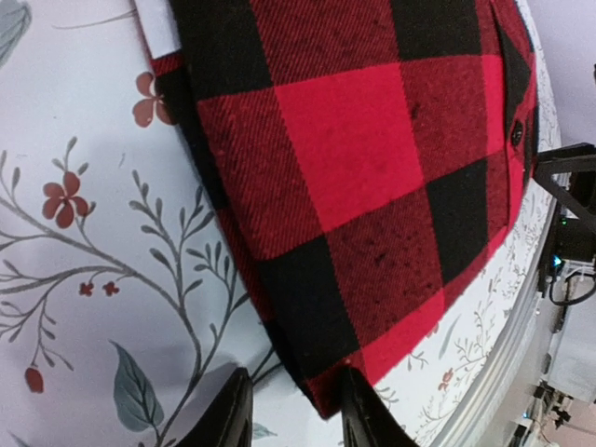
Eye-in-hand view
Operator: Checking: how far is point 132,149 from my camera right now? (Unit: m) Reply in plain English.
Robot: I'd estimate 0.072m.
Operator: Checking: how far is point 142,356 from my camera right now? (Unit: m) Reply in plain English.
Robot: I'd estimate 0.076m.
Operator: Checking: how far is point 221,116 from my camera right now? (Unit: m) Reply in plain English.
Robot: I'd estimate 0.072m.
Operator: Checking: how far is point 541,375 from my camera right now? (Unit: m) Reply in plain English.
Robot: I'd estimate 0.538m.
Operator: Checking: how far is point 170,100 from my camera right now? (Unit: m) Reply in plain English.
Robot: I'd estimate 0.072m.
